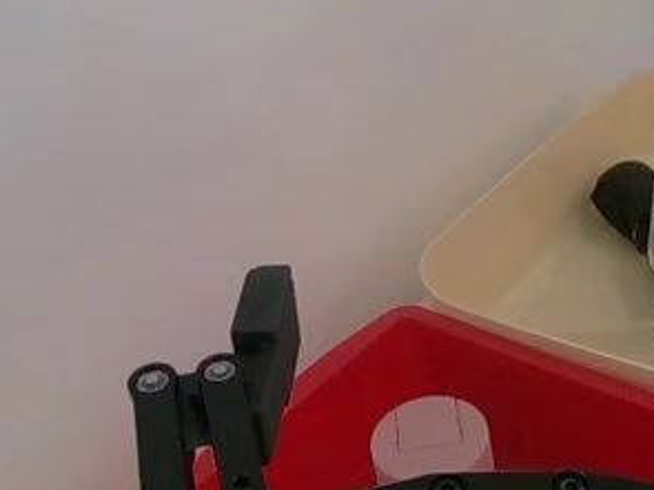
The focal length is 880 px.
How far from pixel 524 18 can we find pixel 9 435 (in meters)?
0.420

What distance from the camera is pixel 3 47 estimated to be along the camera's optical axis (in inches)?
14.85

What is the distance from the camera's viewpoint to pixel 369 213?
0.549 meters

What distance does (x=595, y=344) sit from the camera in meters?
0.505

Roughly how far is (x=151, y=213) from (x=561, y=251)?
28.2cm

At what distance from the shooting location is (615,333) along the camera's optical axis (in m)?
0.511

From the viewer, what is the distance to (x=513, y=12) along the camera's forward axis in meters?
0.601

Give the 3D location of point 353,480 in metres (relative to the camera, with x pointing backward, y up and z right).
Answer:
(-0.457, -0.121, 0.015)

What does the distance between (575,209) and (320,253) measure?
0.645ft

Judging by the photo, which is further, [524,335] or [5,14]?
[524,335]

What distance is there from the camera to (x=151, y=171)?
1.434 feet

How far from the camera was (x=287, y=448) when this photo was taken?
42.2 centimetres

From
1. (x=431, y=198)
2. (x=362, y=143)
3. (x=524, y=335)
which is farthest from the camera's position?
(x=431, y=198)

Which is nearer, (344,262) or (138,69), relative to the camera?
(138,69)

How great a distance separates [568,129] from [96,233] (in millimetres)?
328

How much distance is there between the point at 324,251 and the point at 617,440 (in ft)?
0.705

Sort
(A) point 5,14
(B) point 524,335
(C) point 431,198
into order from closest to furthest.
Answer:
1. (A) point 5,14
2. (B) point 524,335
3. (C) point 431,198

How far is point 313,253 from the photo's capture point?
52.3cm

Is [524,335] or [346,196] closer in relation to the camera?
[524,335]

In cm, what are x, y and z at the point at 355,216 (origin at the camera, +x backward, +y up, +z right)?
(-54.2, 1.8, 1.9)

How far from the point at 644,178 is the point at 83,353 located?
37.8cm

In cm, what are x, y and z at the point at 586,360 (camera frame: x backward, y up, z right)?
(-39.2, -5.3, 11.9)

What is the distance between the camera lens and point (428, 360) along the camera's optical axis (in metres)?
0.457
